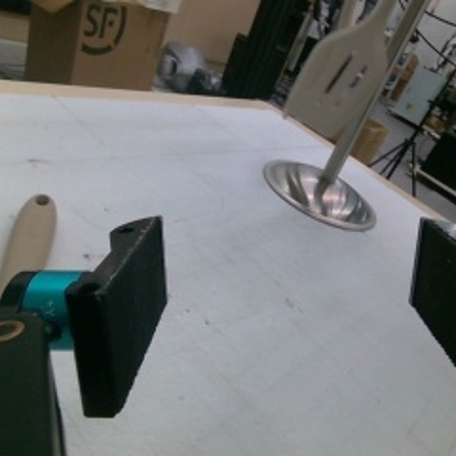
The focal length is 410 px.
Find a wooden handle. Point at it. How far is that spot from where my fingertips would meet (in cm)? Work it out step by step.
Where the fingertips would meet: pixel (288, 250), depth ≈ 11.2 cm
Wooden handle: pixel (31, 234), depth ≈ 23.9 cm
Ahead = object depth - fingertip depth = 23.9 - 11.2 = 12.7 cm
Right of the fingertips ≈ -13.8 cm
Down from the fingertips ≈ -0.1 cm
Distance = √(ahead² + right² + down²) = √(12.7² + (-13.8)² + (-0.1)²) = 18.8 cm
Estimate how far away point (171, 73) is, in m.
2.409
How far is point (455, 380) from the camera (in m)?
0.306
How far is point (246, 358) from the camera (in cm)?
24.6
